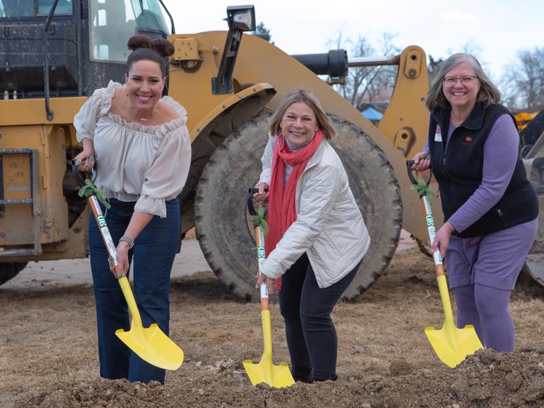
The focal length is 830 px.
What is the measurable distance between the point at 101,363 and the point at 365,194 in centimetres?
313

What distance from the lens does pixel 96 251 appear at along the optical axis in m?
3.95

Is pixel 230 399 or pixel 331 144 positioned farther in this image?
pixel 331 144

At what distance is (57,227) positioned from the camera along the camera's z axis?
661 cm

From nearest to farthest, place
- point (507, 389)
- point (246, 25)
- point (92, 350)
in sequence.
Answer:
1. point (507, 389)
2. point (92, 350)
3. point (246, 25)

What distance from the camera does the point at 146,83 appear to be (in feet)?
12.3

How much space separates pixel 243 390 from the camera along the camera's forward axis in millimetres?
3760

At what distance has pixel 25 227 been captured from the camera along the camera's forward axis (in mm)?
6558

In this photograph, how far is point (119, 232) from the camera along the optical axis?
3.96 m

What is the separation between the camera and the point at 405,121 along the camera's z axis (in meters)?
7.41

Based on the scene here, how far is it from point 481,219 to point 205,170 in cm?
338

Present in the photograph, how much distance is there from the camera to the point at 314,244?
387 cm

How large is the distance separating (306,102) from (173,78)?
3.23 meters

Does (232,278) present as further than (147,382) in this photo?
Yes

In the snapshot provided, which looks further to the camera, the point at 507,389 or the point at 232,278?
the point at 232,278

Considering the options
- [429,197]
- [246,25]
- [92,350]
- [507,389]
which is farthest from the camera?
[246,25]

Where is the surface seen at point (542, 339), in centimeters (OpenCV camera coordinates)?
(180, 90, 545)

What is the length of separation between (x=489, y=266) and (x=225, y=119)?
3.74 metres

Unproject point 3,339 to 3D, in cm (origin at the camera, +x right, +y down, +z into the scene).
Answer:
(-191, 96, 594)

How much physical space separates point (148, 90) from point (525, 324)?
11.2ft

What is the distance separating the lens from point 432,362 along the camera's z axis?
495 cm

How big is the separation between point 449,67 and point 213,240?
134 inches

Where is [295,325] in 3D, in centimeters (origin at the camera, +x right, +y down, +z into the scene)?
(12, 62, 423)
